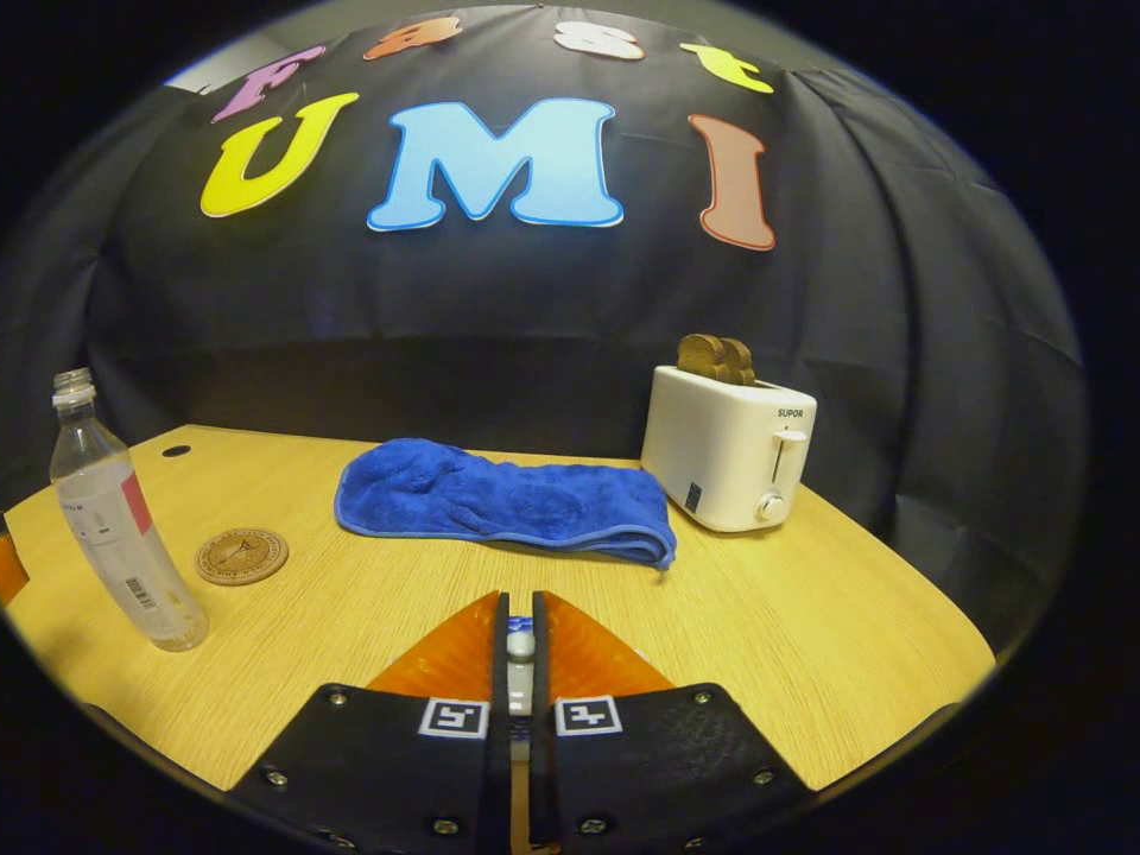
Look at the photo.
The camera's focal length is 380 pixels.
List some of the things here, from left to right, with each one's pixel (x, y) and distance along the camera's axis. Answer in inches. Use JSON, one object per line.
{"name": "round wooden coaster", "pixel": [235, 556], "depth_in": 9.7}
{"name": "blue towel", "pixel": [401, 487], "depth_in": 15.0}
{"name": "orange object", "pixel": [453, 660], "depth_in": 3.7}
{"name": "orange object", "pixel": [586, 658], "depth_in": 3.7}
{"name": "white toaster", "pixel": [730, 456], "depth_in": 12.5}

